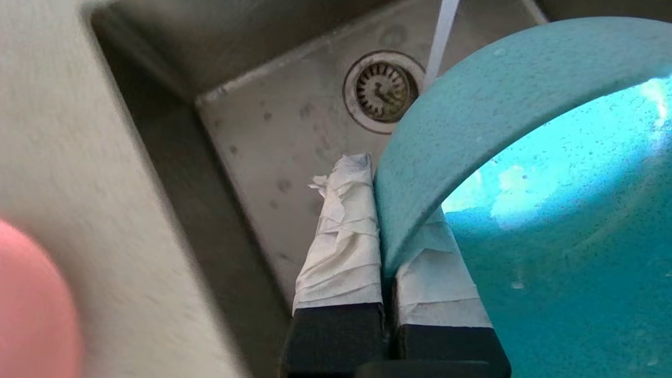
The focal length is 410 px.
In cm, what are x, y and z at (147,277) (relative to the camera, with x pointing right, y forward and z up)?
(-13.6, 29.2, -6.4)

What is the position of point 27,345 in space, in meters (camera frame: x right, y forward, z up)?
(-0.214, 0.280, -0.109)

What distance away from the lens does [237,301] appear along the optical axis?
1.152 ft

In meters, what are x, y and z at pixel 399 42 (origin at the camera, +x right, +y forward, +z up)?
(0.088, 0.560, 0.201)

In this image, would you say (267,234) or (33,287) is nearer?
(33,287)

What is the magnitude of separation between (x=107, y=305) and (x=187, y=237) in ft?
0.23

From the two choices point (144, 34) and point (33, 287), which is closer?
point (33, 287)

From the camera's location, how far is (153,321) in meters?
0.29

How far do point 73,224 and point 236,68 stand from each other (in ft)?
0.97

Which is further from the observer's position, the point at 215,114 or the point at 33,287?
the point at 215,114

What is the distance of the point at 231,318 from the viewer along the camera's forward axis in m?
0.32

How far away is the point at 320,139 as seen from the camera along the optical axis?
0.54 m

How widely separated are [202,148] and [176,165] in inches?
4.92

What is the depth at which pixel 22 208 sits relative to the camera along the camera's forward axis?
0.30 metres

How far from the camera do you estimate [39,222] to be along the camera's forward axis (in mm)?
299

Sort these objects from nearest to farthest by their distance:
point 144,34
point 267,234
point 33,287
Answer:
1. point 33,287
2. point 144,34
3. point 267,234

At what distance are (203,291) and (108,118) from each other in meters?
0.15

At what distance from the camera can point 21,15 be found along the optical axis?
33.4 cm

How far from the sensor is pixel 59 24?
33.1 cm

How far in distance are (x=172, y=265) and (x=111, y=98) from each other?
14.1cm

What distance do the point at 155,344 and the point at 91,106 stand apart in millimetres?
189

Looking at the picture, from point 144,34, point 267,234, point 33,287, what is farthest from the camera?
point 267,234

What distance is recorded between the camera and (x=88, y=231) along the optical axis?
0.978ft
